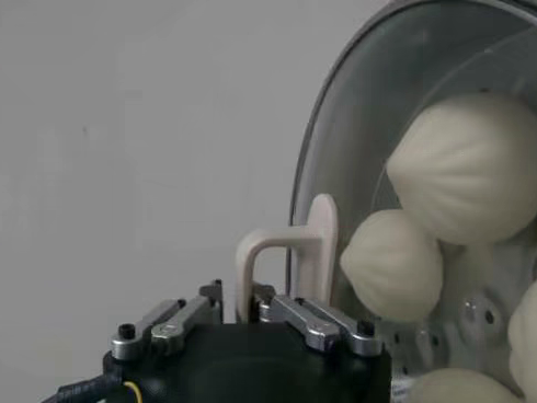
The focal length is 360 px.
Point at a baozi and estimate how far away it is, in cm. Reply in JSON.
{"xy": [469, 167], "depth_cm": 16.5}
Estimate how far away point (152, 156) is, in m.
0.489
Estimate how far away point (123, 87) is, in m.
0.476
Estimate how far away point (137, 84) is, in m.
0.476
